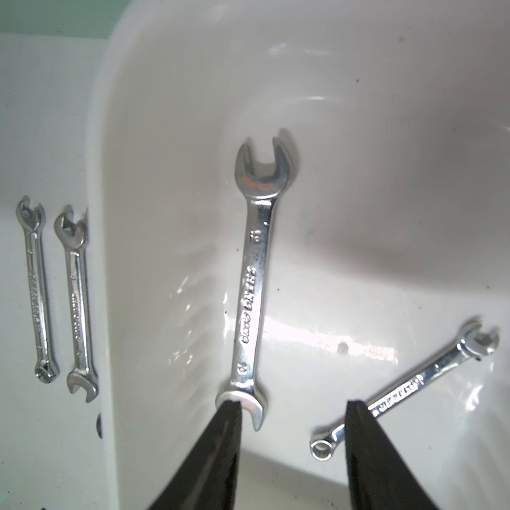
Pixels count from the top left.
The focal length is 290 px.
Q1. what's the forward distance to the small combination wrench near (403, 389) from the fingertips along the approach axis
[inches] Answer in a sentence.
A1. The fingertips would come level with the small combination wrench near (403, 389) after a forward move of 1.5 in.

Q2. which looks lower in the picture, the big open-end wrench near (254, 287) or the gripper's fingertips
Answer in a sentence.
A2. The gripper's fingertips are lower in the picture.

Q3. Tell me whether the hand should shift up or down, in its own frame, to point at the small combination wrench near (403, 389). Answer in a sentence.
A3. For pointing at the small combination wrench near (403, 389), the required vertical shift in the gripper frame is down.

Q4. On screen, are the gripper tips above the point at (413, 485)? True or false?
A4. True.

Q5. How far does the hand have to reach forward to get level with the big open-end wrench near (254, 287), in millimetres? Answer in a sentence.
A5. In the pointing direction, the distance still to close between the jaws and the big open-end wrench near (254, 287) is 60 mm.

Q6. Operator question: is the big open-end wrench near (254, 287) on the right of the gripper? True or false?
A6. false

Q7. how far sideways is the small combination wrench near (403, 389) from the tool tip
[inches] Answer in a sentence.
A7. Centering the tool tip on the small combination wrench near (403, 389) calls for a sideways translation of 2.3 in to the right.

